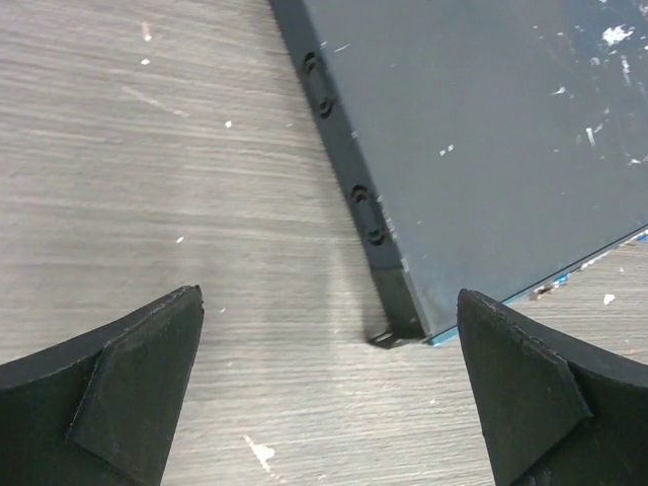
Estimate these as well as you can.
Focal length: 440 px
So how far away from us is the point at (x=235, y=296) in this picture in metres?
roughly 0.25 m
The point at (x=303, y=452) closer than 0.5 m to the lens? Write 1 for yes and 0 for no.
1
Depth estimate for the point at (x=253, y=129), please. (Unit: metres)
roughly 0.26 m
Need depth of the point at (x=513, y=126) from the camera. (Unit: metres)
roughly 0.26 m
